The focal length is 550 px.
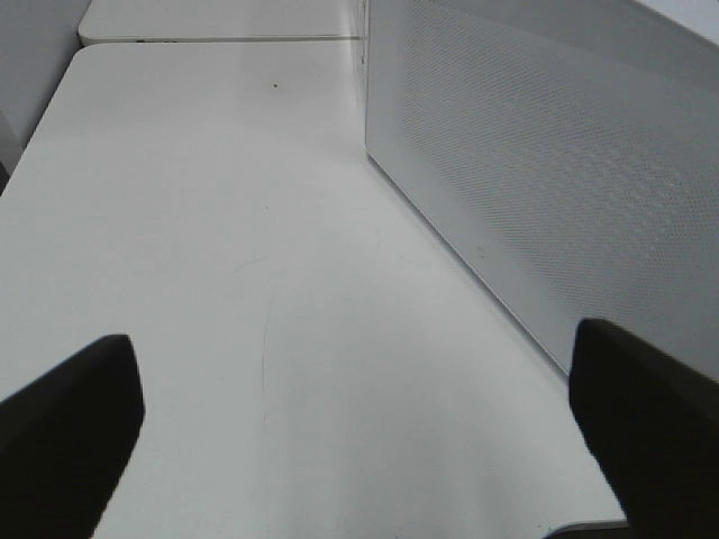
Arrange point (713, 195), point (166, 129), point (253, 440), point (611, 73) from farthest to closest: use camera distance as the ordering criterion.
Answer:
point (166, 129)
point (253, 440)
point (611, 73)
point (713, 195)

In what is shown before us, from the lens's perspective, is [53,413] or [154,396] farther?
[154,396]

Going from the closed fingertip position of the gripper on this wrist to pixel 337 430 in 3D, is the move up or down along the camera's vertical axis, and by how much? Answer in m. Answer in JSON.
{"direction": "down", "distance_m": 0.090}

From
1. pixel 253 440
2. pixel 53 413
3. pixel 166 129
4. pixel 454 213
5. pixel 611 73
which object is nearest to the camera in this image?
pixel 53 413

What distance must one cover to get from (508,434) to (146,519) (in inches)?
8.95

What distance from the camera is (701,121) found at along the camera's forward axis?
0.236m

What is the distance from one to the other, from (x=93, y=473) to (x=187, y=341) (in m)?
0.317

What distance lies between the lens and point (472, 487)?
340 millimetres

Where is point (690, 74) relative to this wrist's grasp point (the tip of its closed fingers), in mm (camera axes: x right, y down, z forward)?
(138, -102, 112)

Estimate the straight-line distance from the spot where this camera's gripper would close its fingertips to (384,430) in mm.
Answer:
259

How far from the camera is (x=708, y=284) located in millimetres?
261

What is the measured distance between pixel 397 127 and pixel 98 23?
1.586ft

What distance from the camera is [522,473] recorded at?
346mm

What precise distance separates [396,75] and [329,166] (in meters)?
0.125

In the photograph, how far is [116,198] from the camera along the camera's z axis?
0.509m

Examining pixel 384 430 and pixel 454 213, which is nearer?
pixel 384 430

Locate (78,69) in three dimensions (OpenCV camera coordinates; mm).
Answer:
(-325, -205, 652)

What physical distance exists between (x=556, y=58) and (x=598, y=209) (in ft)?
0.275

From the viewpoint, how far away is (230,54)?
67.4cm

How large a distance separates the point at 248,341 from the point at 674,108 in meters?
0.303

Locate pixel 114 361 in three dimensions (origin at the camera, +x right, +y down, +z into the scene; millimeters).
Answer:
(-47, 23, 109)

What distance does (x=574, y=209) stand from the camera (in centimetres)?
32.2

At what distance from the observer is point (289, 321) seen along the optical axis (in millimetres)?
420

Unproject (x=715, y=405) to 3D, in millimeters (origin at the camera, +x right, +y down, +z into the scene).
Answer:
(53, 24, 83)

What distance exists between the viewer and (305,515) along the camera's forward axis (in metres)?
0.329

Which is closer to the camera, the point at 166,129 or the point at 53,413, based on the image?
the point at 53,413

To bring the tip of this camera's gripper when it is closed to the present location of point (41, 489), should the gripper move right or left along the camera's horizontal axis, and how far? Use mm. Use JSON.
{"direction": "left", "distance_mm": 49}
